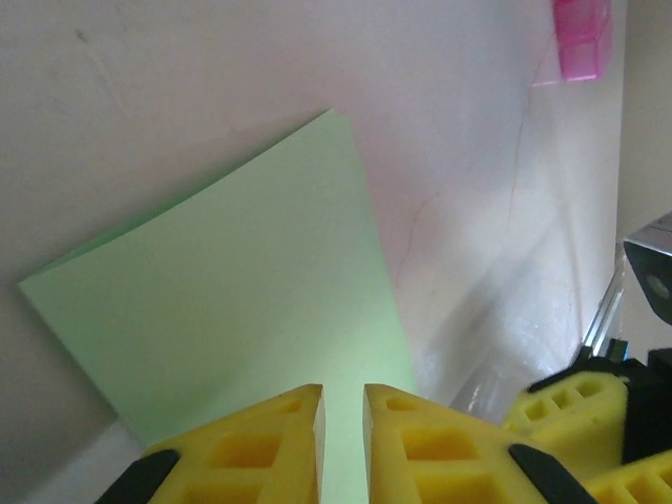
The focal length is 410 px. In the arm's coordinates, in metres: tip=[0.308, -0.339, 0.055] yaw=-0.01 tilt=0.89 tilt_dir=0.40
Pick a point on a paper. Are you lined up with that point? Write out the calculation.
Paper: at (242, 284)
Going straight down, the gripper lands at: (248, 363)
Gap right in the image ≈ -0.001 m
Gap up in the image ≈ 0.023 m
Image right, in the arm's axes = (cos(yaw), sin(yaw)) = (cos(-0.01), sin(-0.01)) = (1.000, -0.010)
Image up, in the arm's axes = (-sin(yaw), cos(yaw)) = (0.010, 1.000)
Move = gap right × image right + gap up × image up = -0.001 × (1.000, -0.010) + 0.023 × (0.010, 1.000) = (-0.001, 0.023) m
Target = tip + move = (0.308, -0.339) + (-0.001, 0.023) = (0.307, -0.316) m
Length of the move = √((-0.001)² + 0.023²) = 0.023 m
Lined up (within 0.02 m)? 0.023 ≥ 0.02, so no
